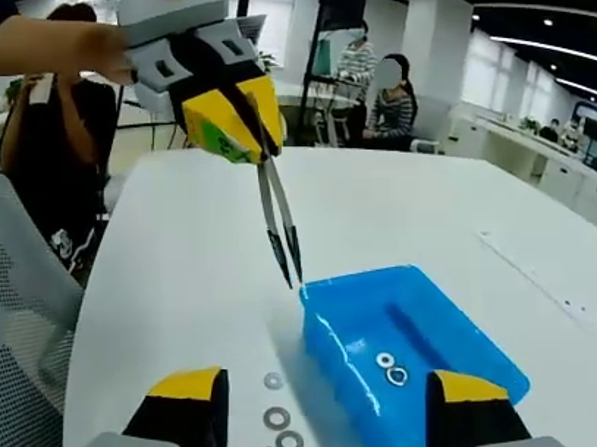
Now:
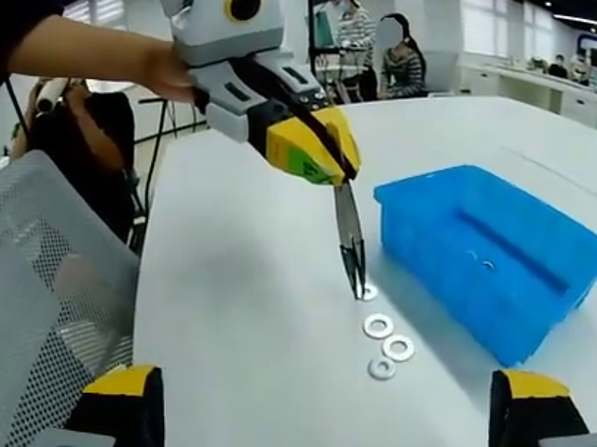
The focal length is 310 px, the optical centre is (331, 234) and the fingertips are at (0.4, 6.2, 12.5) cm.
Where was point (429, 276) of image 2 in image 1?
[335, 380]
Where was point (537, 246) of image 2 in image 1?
[459, 362]
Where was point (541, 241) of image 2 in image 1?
[464, 358]
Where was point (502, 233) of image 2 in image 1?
[427, 337]
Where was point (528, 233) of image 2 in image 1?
[453, 347]
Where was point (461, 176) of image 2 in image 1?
[397, 277]
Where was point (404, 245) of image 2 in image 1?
[317, 347]
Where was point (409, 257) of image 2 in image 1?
[322, 357]
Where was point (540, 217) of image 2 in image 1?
[468, 337]
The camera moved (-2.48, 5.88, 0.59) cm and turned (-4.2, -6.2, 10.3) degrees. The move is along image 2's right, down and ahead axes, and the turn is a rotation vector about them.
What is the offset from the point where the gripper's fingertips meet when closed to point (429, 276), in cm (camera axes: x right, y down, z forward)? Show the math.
Match in image 1: (335, 380)
Lens distortion: too large to triangulate
Depth by eye ≈ 21.0 cm
Right of the camera ≈ 6.9 cm
Down from the camera ≈ 3.0 cm
Offset = (right, down, depth) - fingertips = (6.9, 3.0, 21.0) - (0.4, 6.2, 12.5) = (6.5, -3.2, 8.5) cm
Would the fingertips close on that exact spot? no
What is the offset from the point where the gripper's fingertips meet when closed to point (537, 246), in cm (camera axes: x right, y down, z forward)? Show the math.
Match in image 1: (459, 362)
Lens distortion: too large to triangulate
Depth by eye ≈ 22.1 cm
Right of the camera ≈ 17.6 cm
Down from the camera ≈ 1.1 cm
Offset = (right, down, depth) - fingertips = (17.6, 1.1, 22.1) - (0.4, 6.2, 12.5) = (17.2, -5.1, 9.6) cm
Would the fingertips close on that exact spot? no
